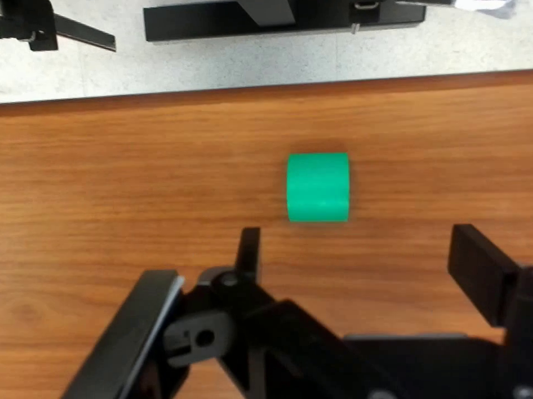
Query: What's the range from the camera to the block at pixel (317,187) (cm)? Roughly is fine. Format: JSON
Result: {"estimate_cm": 19}
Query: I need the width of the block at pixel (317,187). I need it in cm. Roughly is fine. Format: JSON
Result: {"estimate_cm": 3}
